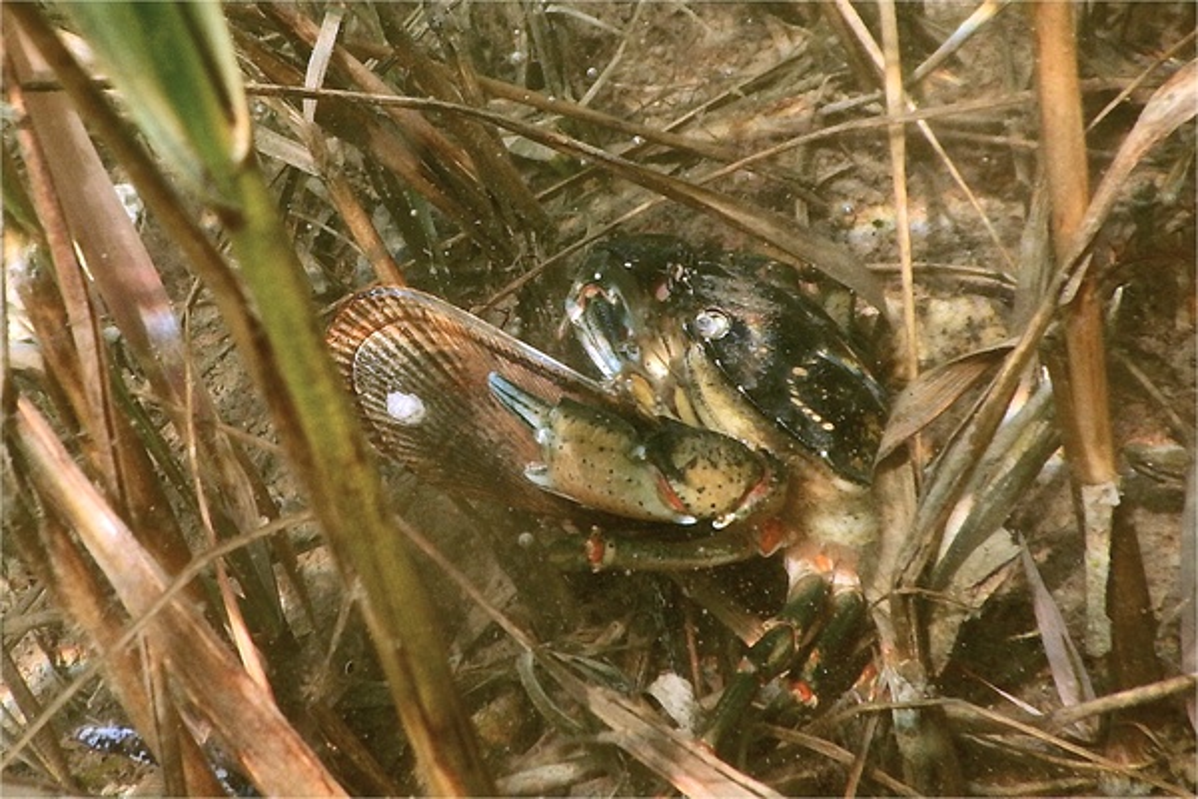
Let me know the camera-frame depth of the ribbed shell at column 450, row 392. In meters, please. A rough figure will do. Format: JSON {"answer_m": 0.33}
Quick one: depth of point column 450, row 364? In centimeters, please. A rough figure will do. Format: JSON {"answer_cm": 33}
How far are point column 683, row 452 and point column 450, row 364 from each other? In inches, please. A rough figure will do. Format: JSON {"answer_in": 2}
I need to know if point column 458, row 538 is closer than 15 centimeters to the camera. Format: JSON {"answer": false}
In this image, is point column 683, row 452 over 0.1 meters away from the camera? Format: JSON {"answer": true}
